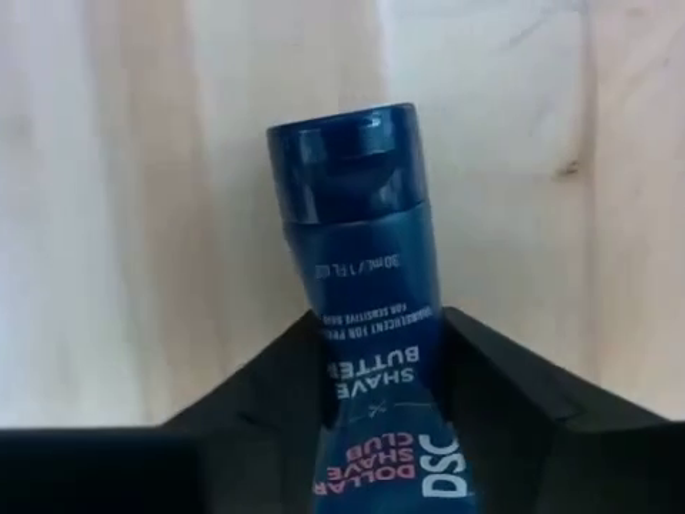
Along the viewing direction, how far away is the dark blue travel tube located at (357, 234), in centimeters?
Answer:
Approx. 8.2 centimeters.
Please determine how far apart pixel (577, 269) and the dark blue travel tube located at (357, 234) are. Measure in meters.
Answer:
Approx. 0.055 meters.
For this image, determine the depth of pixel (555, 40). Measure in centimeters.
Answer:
Approx. 9.7 centimeters.
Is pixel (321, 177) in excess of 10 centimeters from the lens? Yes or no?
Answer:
No.
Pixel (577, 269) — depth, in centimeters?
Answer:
Approx. 10.3 centimeters.
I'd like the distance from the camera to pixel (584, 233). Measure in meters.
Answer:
Approx. 0.102 meters.
